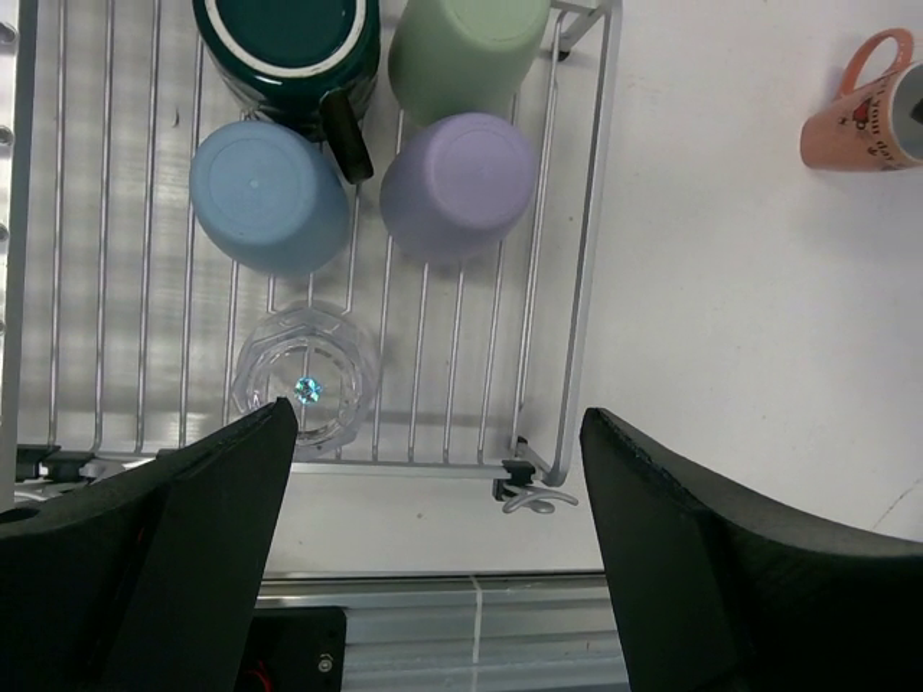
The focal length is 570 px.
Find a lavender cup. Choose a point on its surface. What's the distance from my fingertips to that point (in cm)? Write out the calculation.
Where the fingertips would meet: pixel (436, 417), depth ~ 14.9 cm
Lavender cup: pixel (459, 186), depth ~ 25.1 cm
Ahead = object depth - fingertip depth = 25.1 - 14.9 = 10.2 cm
Right of the fingertips ~ 0.6 cm
Down from the fingertips ~ -9.0 cm
Straight-line distance = sqrt(ahead**2 + right**2 + down**2) = sqrt(10.2**2 + 0.6**2 + (-9.0)**2) = 13.6 cm
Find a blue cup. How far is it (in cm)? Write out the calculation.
Location: (270, 202)
Edges: (219, 248), (317, 150)
Span in the image = sqrt((317 - 219)**2 + (248 - 150)**2) = 139 px
Real span ~ 6.0 cm
Depth = focal length * real span / span in the image = 570 * 6.0 / 139 = 24.6 cm
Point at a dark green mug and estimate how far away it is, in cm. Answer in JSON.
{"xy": [296, 61], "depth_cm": 25.1}
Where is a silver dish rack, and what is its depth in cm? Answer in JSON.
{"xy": [126, 316], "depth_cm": 36.9}
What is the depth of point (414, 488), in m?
0.427
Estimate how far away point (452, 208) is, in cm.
25.2
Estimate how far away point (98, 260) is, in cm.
36.0
